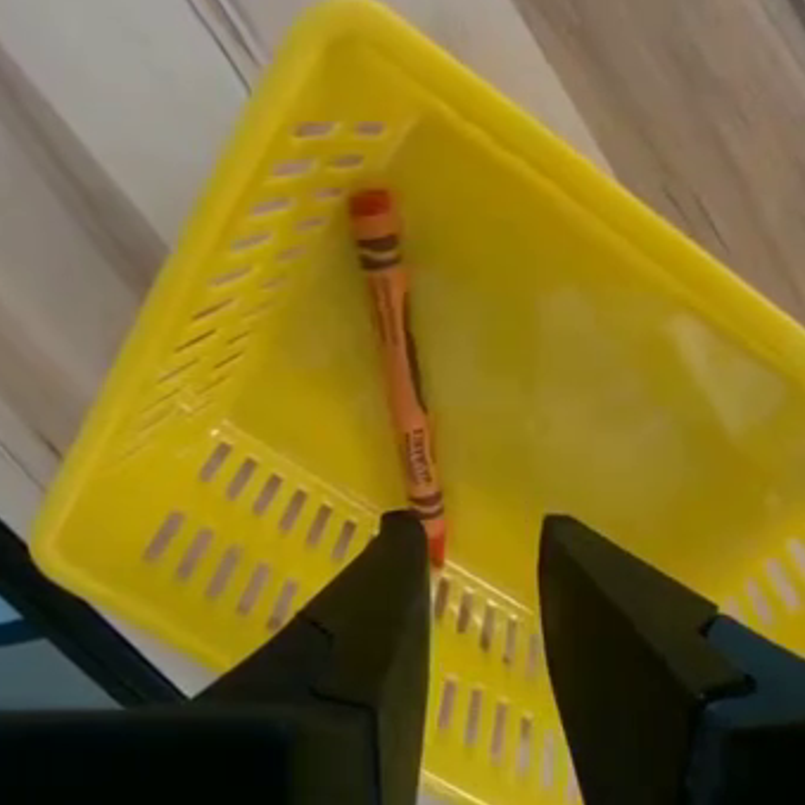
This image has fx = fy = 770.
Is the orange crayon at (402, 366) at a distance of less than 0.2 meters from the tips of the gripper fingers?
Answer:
Yes
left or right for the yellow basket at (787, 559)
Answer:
right
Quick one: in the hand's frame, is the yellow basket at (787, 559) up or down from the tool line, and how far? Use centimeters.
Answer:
down: 3.8
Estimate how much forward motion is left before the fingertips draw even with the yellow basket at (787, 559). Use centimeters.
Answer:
6.0
